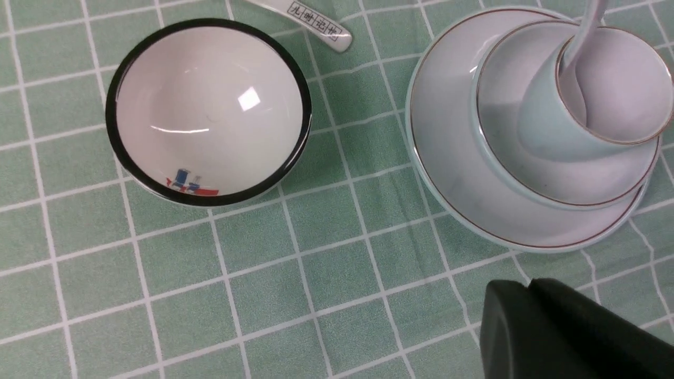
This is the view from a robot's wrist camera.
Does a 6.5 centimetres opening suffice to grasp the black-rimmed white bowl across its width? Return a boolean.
false
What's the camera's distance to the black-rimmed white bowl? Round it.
about 30 centimetres
